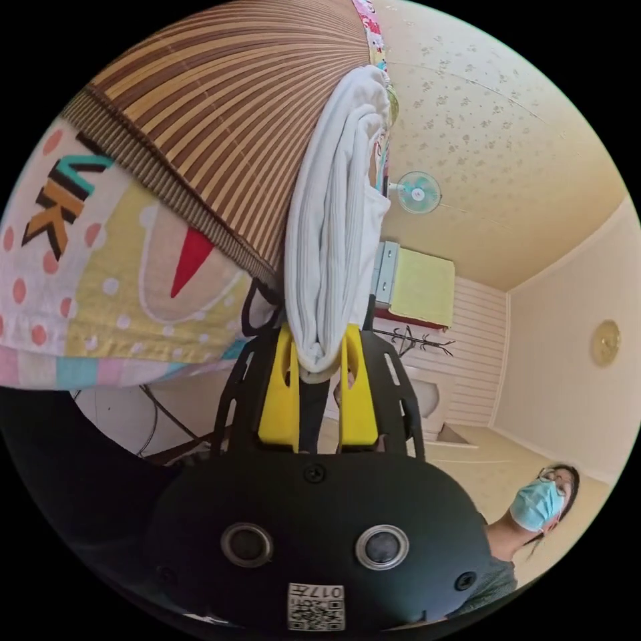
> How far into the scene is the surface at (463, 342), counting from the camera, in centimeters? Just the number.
249.5
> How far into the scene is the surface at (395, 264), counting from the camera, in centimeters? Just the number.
239.4
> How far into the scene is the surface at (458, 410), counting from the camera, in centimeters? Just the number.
233.4
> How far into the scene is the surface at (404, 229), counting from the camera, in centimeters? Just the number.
216.7
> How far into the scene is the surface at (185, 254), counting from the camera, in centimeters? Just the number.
7.6
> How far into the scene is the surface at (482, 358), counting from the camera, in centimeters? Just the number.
239.3
